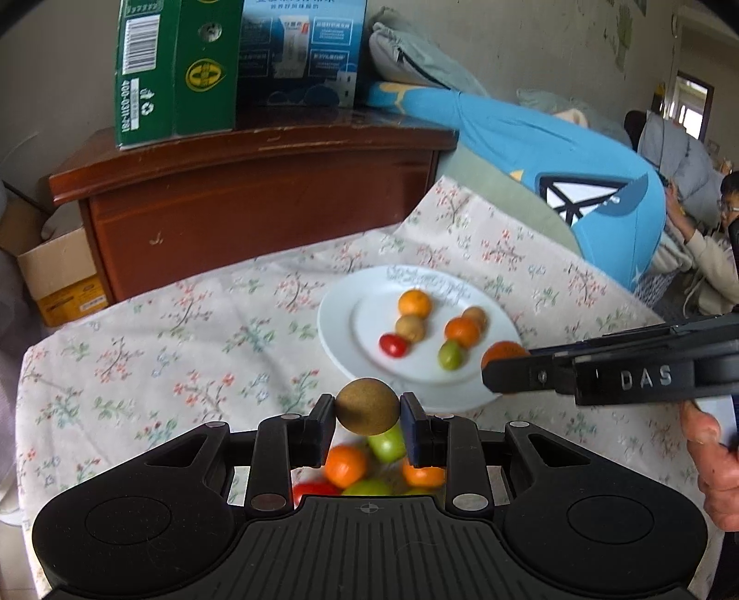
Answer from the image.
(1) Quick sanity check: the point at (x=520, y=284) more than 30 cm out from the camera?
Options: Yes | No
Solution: Yes
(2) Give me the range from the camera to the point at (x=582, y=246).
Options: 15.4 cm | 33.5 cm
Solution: 33.5 cm
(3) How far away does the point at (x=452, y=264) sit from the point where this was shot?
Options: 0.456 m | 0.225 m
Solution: 0.456 m
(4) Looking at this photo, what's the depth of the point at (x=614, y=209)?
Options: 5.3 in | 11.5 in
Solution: 11.5 in
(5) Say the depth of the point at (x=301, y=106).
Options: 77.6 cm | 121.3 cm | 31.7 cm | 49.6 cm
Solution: 49.6 cm
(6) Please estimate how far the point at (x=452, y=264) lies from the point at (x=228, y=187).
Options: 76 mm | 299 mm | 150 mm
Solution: 299 mm
